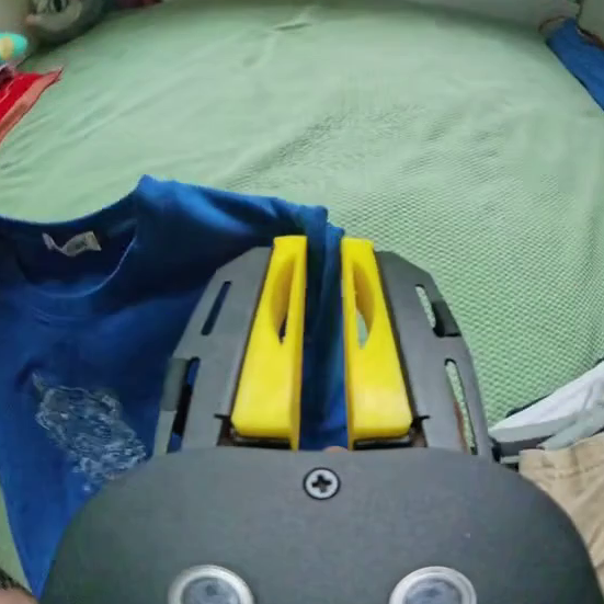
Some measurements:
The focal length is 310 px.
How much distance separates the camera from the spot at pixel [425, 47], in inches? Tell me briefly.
Estimated at 22.0 inches.
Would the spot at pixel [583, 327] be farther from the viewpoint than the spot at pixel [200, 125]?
No.
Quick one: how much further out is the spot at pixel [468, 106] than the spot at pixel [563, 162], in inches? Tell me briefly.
Looks like 2.6 inches.
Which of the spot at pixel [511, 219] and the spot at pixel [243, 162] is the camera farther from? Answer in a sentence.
The spot at pixel [243, 162], it's more distant.
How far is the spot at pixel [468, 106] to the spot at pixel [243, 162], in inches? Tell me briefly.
Straight line: 17.6 inches.
